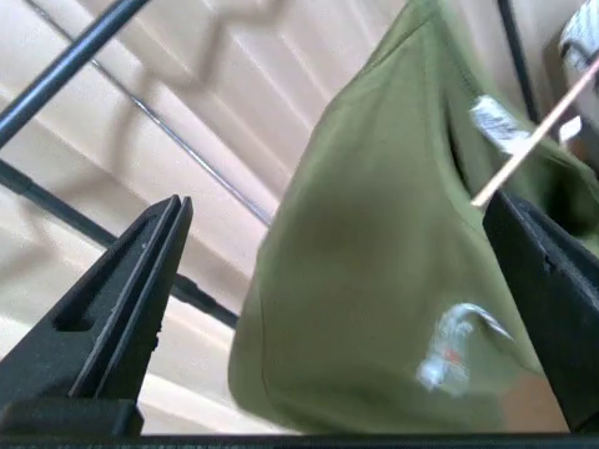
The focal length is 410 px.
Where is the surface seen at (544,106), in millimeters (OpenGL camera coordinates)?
(723, 348, -1171)

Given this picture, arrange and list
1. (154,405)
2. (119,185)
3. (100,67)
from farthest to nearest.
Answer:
(154,405), (119,185), (100,67)

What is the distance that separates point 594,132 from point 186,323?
3.455 feet

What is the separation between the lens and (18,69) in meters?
0.567

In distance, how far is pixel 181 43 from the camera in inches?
26.04

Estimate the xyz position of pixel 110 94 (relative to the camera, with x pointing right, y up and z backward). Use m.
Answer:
(-0.284, 0.197, -0.615)

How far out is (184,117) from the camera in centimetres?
67.0

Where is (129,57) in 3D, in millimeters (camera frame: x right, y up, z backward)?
(-246, 242, -591)

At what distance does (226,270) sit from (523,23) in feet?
3.072

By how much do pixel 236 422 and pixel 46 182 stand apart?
811mm

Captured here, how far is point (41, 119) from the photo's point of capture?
61.3cm

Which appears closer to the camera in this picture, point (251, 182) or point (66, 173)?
point (66, 173)

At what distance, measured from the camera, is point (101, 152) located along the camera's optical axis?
0.673m

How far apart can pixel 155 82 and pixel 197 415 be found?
0.825 metres

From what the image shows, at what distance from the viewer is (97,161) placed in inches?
26.83

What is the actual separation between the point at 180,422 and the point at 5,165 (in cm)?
81.1

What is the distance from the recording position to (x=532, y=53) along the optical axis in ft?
3.430

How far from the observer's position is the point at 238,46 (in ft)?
2.254

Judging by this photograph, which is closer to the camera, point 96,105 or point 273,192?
point 96,105

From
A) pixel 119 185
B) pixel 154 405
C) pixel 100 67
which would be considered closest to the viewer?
pixel 100 67

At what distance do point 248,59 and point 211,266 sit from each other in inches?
16.94

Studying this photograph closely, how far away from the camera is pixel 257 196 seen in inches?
32.14

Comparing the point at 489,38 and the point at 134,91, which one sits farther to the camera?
the point at 489,38
